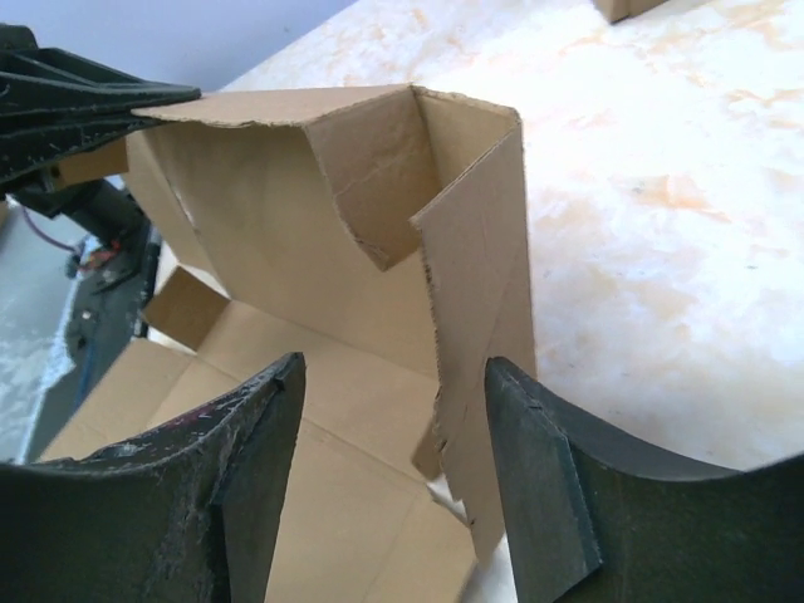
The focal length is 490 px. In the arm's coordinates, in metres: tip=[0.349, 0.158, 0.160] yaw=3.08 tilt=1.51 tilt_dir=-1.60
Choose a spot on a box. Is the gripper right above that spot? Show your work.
Box: at (353, 214)
Where the gripper would land: (507, 493)
Error right in the image ~ -0.011 m
Error up in the image ~ 0.062 m
Image right, in the arm's axes = (cos(yaw), sin(yaw)) = (cos(3.08), sin(3.08)) = (-0.998, 0.062)
Image up, in the arm's axes = (-sin(yaw), cos(yaw)) = (-0.062, -0.998)
Move = error right * image right + error up * image up = -0.011 * (-0.998, 0.062) + 0.062 * (-0.062, -0.998) = (0.007, -0.063) m
Goal = tip + move = (0.349, 0.158) + (0.007, -0.063) = (0.356, 0.095) m
Distance to move = sqrt(0.007**2 + (-0.063)**2) = 0.063 m
Lined up (within 0.02 m)? 0.063 >= 0.02, so no
